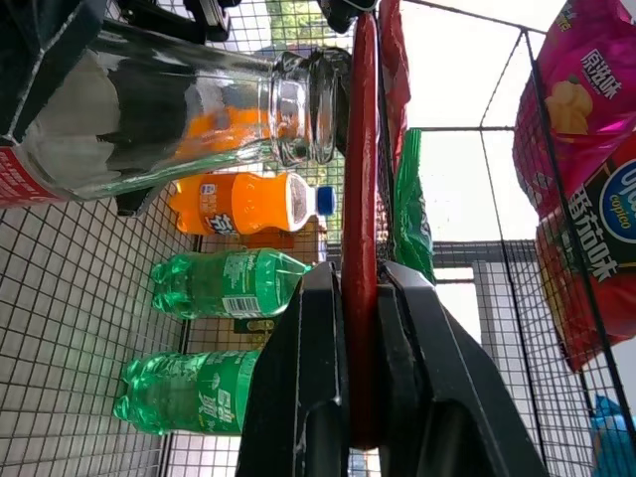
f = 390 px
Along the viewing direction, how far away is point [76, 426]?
Estimated at 254 millimeters.
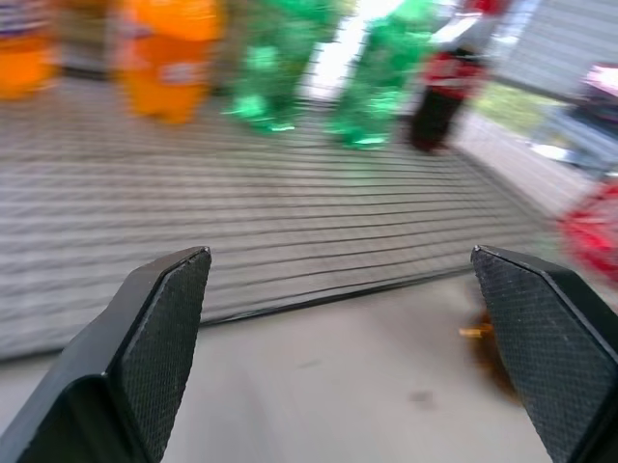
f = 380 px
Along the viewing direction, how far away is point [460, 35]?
Estimated at 372 millimeters.
